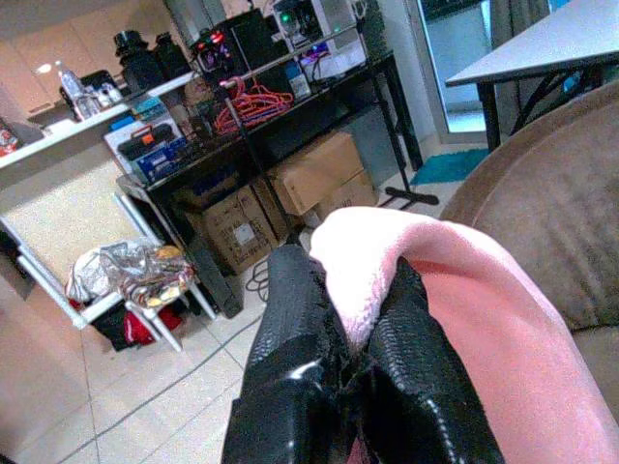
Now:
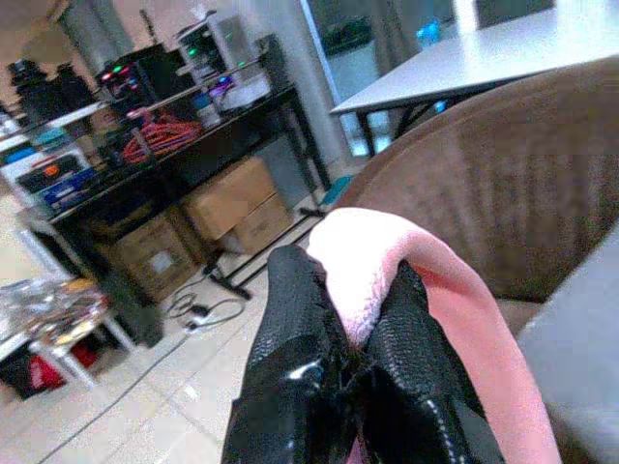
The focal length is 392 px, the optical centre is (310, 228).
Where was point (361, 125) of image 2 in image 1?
[481, 98]
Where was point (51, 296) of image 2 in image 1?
[145, 260]
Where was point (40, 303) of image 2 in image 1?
[134, 265]
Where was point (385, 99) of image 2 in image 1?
[519, 66]
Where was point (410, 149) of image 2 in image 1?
[563, 128]
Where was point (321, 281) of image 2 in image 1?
on the gripper
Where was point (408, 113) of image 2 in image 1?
[543, 84]
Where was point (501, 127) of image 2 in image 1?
out of view
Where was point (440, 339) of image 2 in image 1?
on the gripper
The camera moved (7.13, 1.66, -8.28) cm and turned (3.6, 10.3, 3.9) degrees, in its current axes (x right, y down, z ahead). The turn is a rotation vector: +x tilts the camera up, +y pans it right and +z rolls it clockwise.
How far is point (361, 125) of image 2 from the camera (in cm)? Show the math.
Same point in image 1: (481, 98)
Lens distortion: small
With the camera's turn undone = (481, 98) rotated by (-3.6, -10.3, -3.9) degrees = (393, 123)
Parallax in x = 393 - 361 = 32 px
Pixels from centre = 393 - 310 = 83 px
Depth = (focal length × move right - pixels from centre × move ahead) / parallax = (392 × 7.13 - 83 × (-8.28)) / 32 = (2794.96 - (-687.24)) / 32 = 3482.2 / 32 = 108.8 cm
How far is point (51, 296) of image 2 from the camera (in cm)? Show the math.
Same point in image 1: (145, 260)
Lens distortion: small
With the camera's turn undone = (145, 260) rotated by (-3.6, -10.3, -3.9) degrees = (56, 304)
Parallax in y = 304 - 296 = 8 px, too small to triangulate
Depth by eye ≈ 141.6 cm
